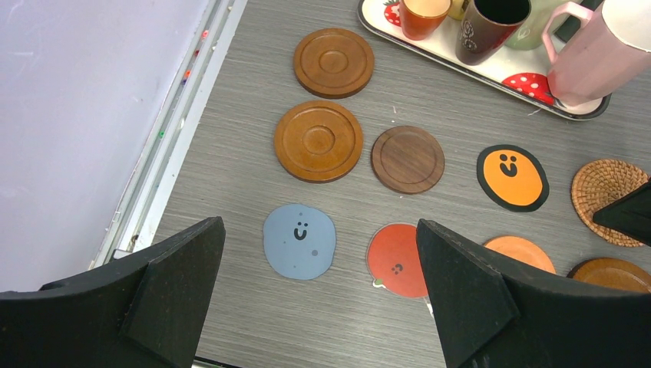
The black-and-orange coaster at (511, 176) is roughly 92 millimetres across.
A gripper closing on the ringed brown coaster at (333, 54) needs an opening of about 108 millimetres.
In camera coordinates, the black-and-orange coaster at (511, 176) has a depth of 400 millimetres.
